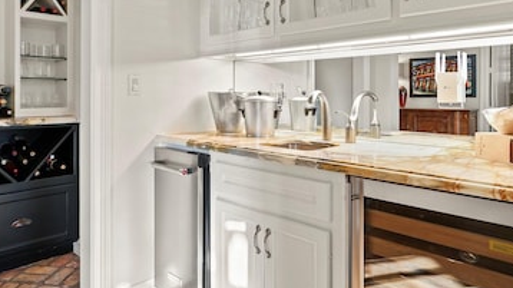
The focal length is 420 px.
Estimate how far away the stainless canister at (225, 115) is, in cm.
234.4
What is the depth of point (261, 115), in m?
2.182
